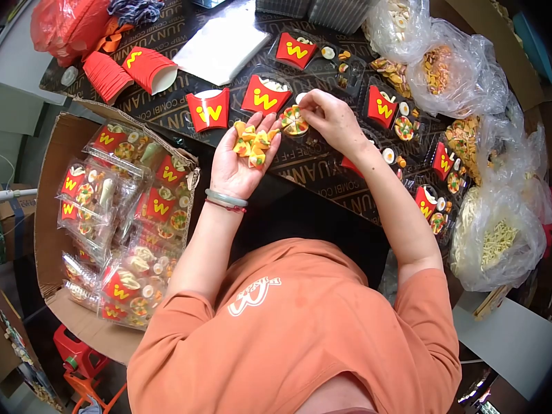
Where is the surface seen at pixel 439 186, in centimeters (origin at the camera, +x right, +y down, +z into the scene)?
(43.3, -5.7, 43.2)

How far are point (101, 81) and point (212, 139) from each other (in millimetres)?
322

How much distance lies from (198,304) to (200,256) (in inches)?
2.88

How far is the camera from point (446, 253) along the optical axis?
0.47 m

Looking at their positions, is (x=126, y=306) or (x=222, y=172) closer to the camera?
(x=222, y=172)

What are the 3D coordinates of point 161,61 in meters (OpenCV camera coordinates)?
(-0.226, -0.299, 0.306)

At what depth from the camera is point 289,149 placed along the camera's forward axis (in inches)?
15.04

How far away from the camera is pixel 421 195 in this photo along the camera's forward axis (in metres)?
0.40

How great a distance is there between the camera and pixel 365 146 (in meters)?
0.29

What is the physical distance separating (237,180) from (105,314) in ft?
1.90

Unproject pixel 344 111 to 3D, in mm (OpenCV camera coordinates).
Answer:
(105, -144, 286)

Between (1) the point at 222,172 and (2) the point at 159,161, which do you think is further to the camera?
(2) the point at 159,161

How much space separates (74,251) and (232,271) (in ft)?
2.22

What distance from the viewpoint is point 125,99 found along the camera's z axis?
1.093 feet

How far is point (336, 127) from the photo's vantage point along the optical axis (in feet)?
0.96

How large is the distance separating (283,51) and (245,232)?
45.6cm

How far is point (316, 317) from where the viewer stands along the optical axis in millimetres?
203

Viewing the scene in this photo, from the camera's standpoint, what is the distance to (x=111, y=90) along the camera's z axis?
29.4cm

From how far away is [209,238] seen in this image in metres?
0.29

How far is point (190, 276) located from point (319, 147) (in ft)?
1.06
